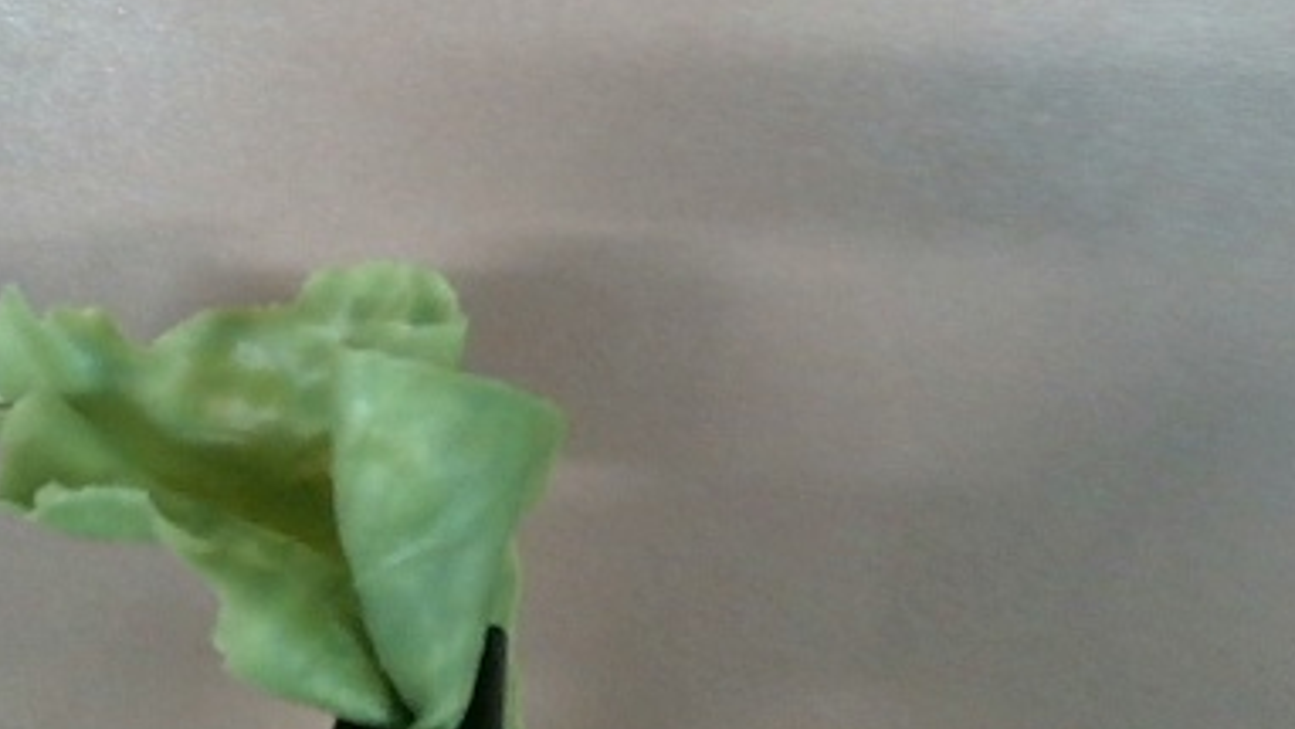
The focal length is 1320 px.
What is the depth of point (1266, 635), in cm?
23.9
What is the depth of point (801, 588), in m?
0.234
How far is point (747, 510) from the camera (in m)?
0.231
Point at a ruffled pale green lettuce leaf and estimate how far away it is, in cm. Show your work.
Position in the image: (266, 473)
Edges: (187, 559), (402, 266)
Apparent size = sqrt((402 - 187)^2 + (559 - 266)^2) = 363 px
Actual size ≈ 4.0 cm
Depth = focal length * actual size / apparent size = 1320 * 4.0 / 363 = 14.5 cm
